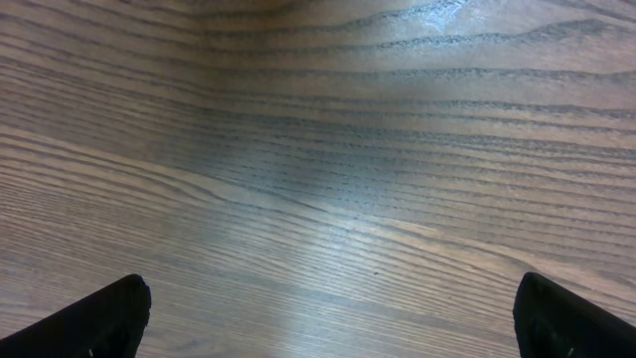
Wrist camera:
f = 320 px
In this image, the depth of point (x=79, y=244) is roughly 219 mm.
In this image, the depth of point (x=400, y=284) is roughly 214 mm.
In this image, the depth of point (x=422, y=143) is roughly 163 mm.
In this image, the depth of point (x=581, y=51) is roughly 136 mm.
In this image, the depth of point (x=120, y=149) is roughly 178 mm.
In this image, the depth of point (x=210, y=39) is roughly 146 mm.
